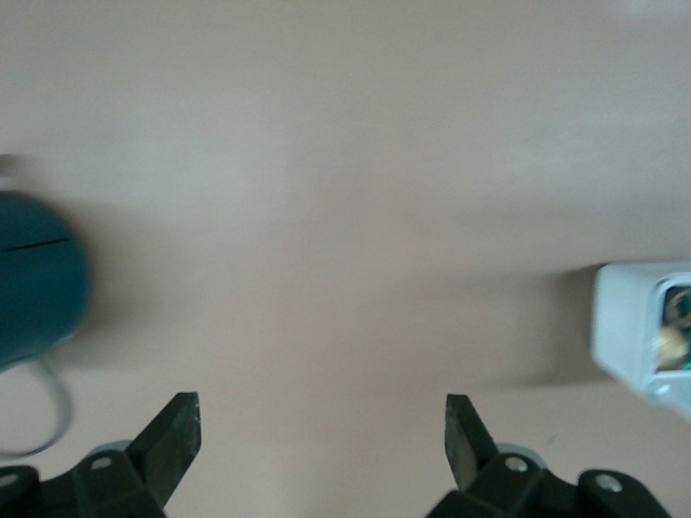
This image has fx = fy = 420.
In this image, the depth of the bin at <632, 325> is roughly 49cm.
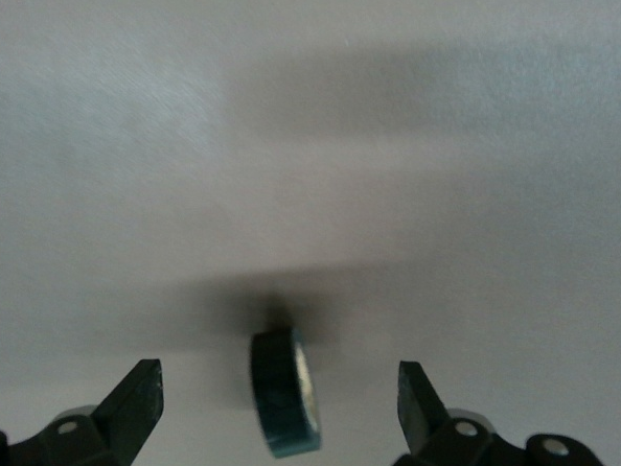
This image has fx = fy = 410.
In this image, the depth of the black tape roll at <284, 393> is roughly 16cm.
